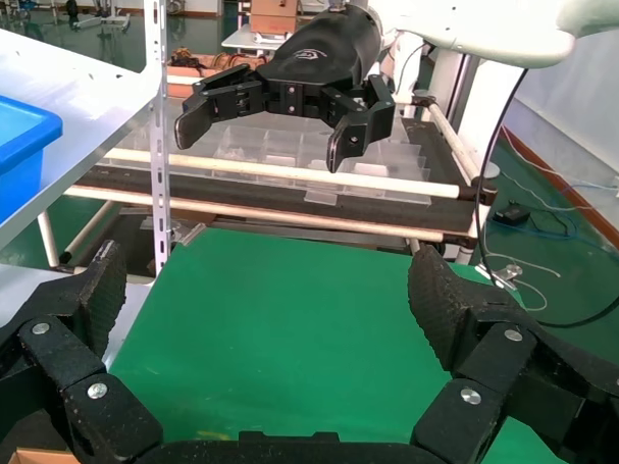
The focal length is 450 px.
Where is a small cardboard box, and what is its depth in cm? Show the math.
Pixel: (272, 11)
Opposite edges: (251, 14), (296, 17)
Span in the image = √((296 - 251)² + (17 - 14)²) = 45 px
Real span ≈ 34.6 cm
Depth = focal length · real span / span in the image = 450 · 34.6 / 45 = 346.0 cm
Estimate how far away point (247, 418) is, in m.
0.524
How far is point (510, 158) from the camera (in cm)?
303.9
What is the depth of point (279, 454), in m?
0.071
